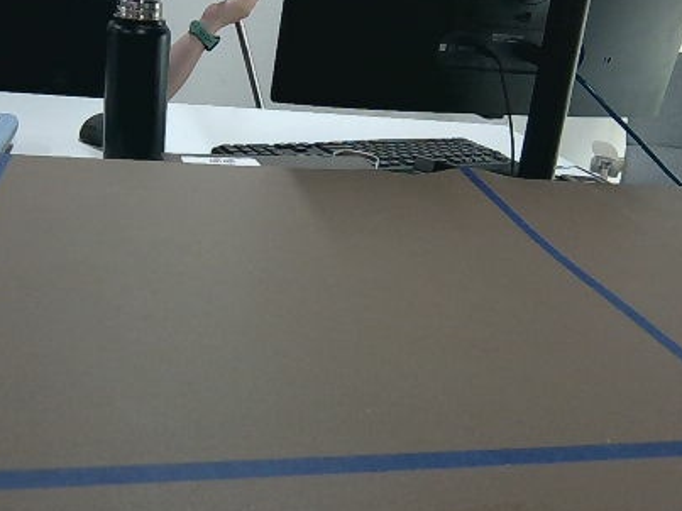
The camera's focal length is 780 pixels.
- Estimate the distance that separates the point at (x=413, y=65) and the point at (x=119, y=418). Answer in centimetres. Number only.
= 57.9
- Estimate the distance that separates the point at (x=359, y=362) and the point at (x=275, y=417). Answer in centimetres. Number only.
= 6.5
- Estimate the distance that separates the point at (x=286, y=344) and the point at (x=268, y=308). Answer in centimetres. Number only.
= 3.8
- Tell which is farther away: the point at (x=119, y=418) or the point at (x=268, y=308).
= point at (x=268, y=308)
